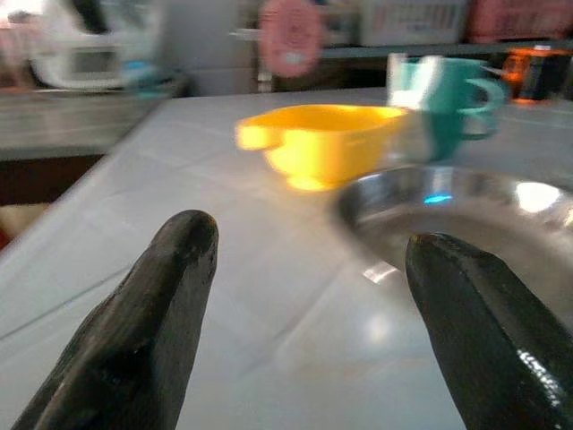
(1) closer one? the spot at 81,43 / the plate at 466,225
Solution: plate at 466,225
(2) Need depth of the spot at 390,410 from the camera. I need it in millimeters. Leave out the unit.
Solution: 142
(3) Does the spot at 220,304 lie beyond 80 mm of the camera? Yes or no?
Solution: yes
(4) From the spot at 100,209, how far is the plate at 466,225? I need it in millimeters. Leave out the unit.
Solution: 292
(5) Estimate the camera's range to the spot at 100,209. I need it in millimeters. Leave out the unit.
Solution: 310
